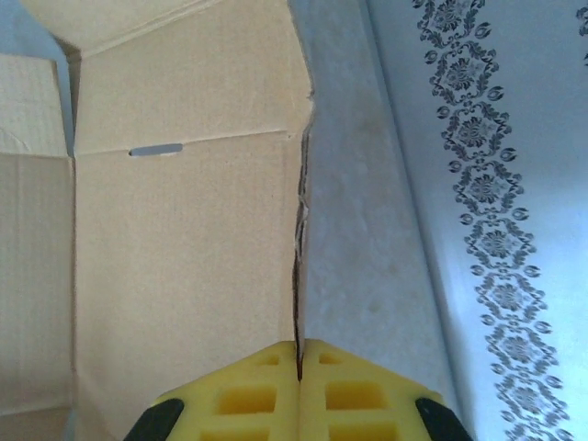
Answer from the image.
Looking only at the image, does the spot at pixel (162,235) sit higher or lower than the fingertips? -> higher
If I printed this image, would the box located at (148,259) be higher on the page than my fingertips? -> yes
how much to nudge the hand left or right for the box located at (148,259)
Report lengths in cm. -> left 6.9
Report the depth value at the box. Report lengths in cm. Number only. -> 17.0
